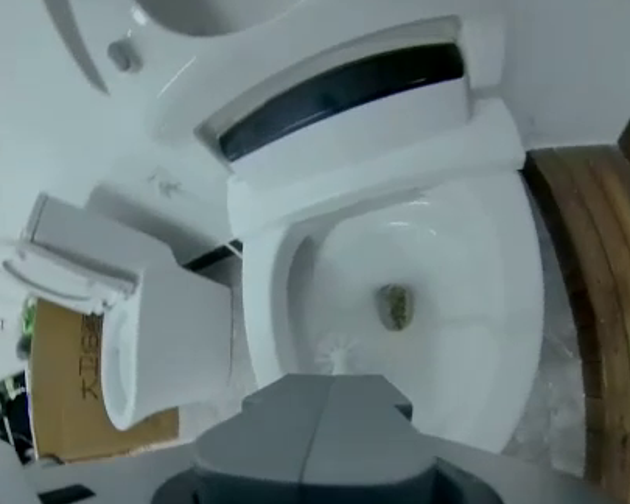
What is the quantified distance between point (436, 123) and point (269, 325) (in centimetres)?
32.2

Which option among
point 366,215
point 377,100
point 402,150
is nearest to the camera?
point 377,100

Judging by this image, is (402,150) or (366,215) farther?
(366,215)

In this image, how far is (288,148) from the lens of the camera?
28.8cm

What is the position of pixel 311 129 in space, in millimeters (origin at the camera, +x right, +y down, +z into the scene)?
(-5, -140, 266)

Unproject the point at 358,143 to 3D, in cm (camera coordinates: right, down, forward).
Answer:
(4.8, -12.7, 27.1)

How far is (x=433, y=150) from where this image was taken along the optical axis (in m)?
0.255

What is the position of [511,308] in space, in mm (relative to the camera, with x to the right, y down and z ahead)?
(198, 47, 188)

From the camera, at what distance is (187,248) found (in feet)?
3.058

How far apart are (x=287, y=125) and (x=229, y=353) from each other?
830 mm

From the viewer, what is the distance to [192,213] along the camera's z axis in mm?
755

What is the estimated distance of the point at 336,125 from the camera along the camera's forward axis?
0.259m

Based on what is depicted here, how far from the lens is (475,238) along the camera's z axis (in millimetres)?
263

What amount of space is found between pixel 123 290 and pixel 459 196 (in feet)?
2.569

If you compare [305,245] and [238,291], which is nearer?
[305,245]

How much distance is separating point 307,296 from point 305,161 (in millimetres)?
217

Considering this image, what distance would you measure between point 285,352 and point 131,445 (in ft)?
3.327

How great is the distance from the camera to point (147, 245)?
25.71 inches

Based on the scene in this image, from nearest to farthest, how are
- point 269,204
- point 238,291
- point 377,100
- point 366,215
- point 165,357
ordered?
point 377,100 → point 269,204 → point 366,215 → point 165,357 → point 238,291

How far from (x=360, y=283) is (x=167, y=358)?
0.599 m

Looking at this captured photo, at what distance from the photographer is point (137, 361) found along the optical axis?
1.650 ft

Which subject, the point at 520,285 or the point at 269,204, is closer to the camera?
the point at 520,285

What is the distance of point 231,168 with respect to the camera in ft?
1.081
